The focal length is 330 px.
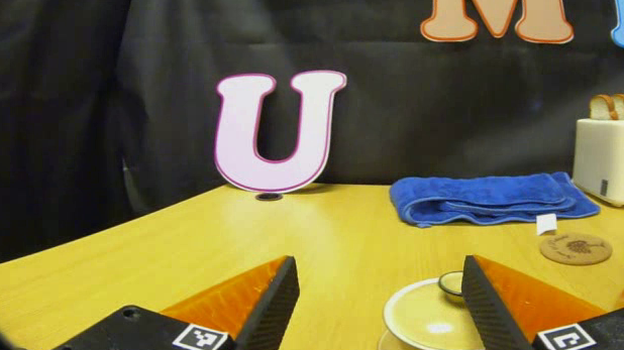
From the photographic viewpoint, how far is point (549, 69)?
0.50 meters

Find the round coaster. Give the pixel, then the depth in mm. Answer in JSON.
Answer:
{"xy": [577, 248], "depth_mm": 261}

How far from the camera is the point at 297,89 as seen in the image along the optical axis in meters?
0.69

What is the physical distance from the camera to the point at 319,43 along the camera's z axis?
0.65m

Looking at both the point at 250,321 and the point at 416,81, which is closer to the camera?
the point at 250,321

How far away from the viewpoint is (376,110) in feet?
2.13

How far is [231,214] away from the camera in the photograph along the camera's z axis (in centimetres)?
51.6

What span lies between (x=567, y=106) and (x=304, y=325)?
0.68m

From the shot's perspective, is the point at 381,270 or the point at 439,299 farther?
the point at 381,270

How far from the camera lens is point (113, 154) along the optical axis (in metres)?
0.69

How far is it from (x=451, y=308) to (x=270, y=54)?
27.37 inches

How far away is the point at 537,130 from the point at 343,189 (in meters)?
0.44

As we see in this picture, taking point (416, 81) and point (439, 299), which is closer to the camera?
point (439, 299)

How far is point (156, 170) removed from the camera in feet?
2.34

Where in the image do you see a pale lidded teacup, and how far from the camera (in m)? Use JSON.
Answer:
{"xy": [432, 328], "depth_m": 0.130}

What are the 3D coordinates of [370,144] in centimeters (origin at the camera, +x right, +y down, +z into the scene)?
(12.2, -7.2, 67.2)

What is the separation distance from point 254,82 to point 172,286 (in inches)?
22.57

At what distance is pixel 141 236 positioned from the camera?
1.263 ft

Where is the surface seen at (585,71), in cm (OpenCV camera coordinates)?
(58.2, -23.4, 47.6)
